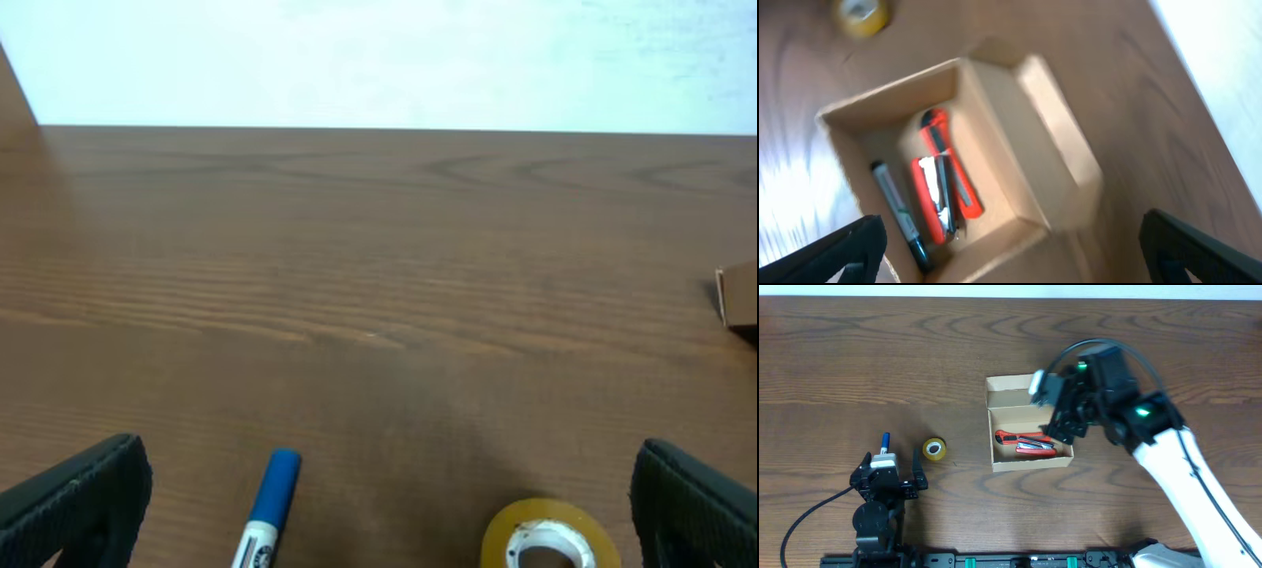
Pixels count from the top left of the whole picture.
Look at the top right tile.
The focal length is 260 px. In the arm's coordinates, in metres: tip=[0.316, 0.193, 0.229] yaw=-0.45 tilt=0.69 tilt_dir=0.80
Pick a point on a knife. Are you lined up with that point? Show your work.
Knife: at (961, 188)
Where the gripper would land if it went straight down: (961, 207)
Offset right in the picture ≈ -0.001 m
Offset up in the picture ≈ 0.024 m
Picture right, in the arm's axes = (cos(yaw), sin(yaw)) = (cos(-0.45), sin(-0.45)) = (0.900, -0.435)
Picture up, in the arm's axes = (-sin(yaw), cos(yaw)) = (0.435, 0.900)
Move = offset right × picture right + offset up × picture up = -0.001 × (0.900, -0.435) + 0.024 × (0.435, 0.900) = (0.010, 0.022) m
Target = tip + move = (0.316, 0.193) + (0.010, 0.022) = (0.326, 0.215) m
Length of the move = √(0.010² + 0.022²) = 0.024 m
Lined up (within 0.02 m)? 0.024 ≥ 0.02, so no
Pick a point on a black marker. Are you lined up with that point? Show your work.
Black marker: at (894, 205)
Where the gripper would land if it went straight down: (961, 207)
Offset right in the picture ≈ -0.078 m
Offset up in the picture ≈ 0.002 m
Picture right, in the arm's axes = (cos(yaw), sin(yaw)) = (cos(-0.45), sin(-0.45)) = (0.900, -0.435)
Picture up, in the arm's axes = (-sin(yaw), cos(yaw)) = (0.435, 0.900)
Move = offset right × picture right + offset up × picture up = -0.078 × (0.900, -0.435) + 0.002 × (0.435, 0.900) = (-0.069, 0.036) m
Target = tip + move = (0.316, 0.193) + (-0.069, 0.036) = (0.247, 0.229) m
Length of the move = √((-0.069)² + 0.036²) = 0.078 m
Lined up (within 0.02 m)? 0.078 ≥ 0.02, so no
